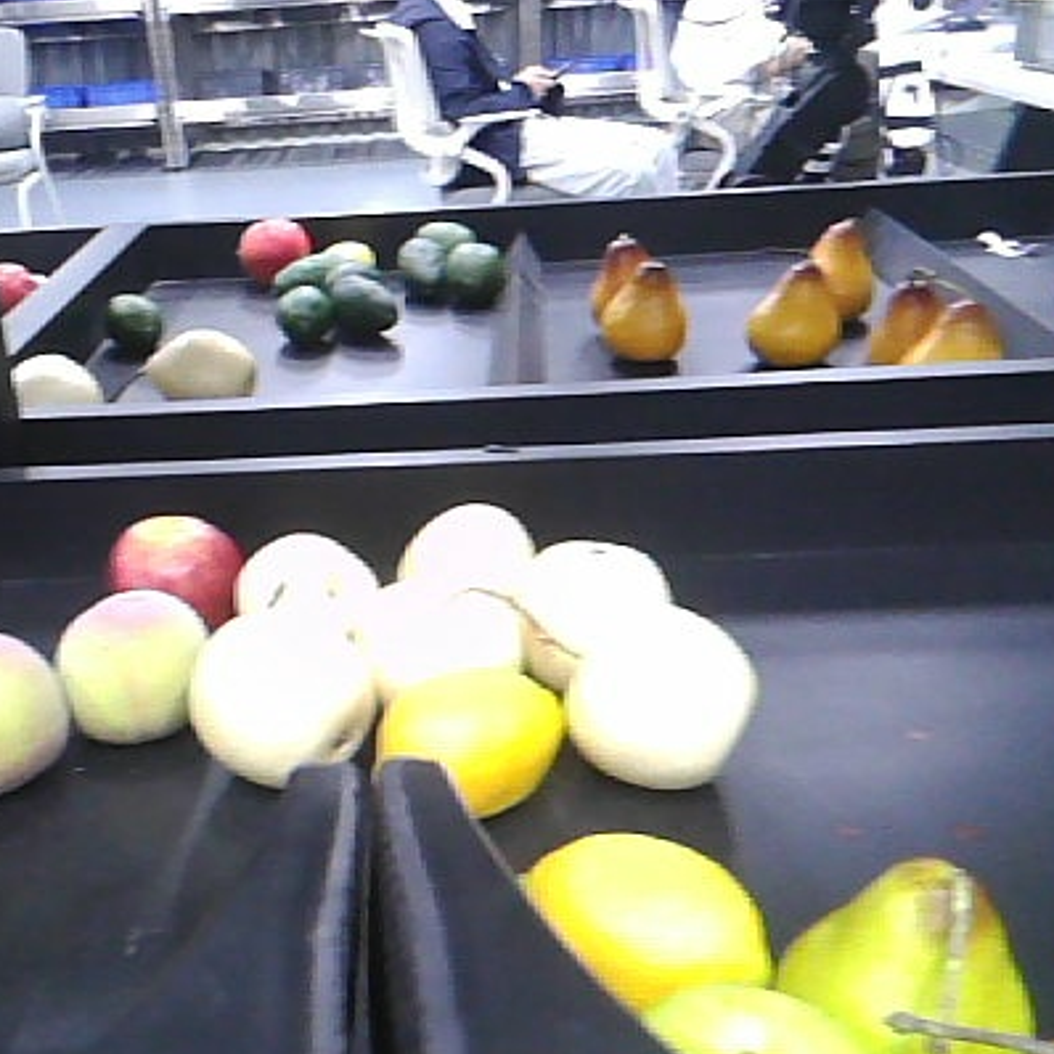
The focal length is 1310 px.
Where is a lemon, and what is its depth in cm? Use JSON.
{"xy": [488, 724], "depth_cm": 56.3}
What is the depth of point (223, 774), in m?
0.631
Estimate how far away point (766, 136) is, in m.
2.396
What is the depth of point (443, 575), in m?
0.683
